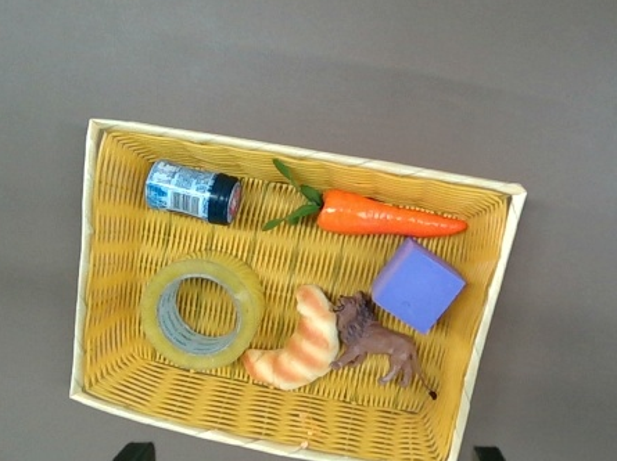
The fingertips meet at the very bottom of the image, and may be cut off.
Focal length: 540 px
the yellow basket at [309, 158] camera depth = 18 in.
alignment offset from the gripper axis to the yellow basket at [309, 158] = 1 in left, 5 in up.
